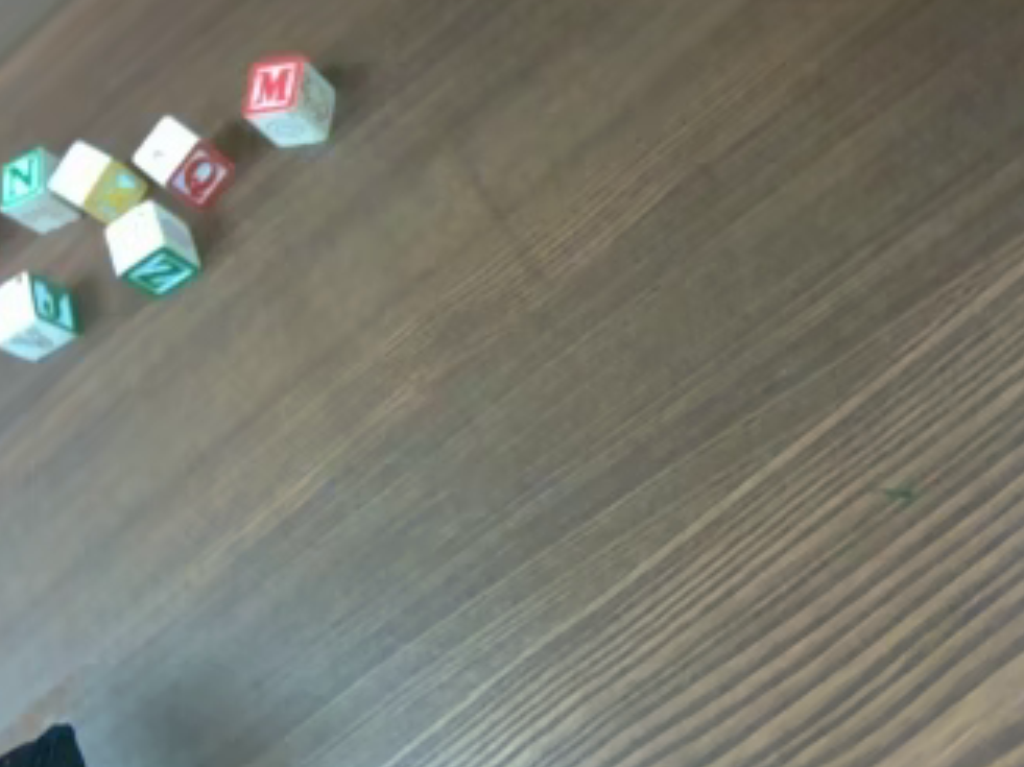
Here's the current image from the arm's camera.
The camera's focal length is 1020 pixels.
Q1. Compared with 9 centimetres, is the numbered block seen at <289, 95> narrower?
(A) No (B) Yes
A1. B

Q2. Without touching the camera, which way should the numbered block seen at <289, 95> be moved sideways so that it's centred horizontally in the frame?
(A) left (B) right
A2. B

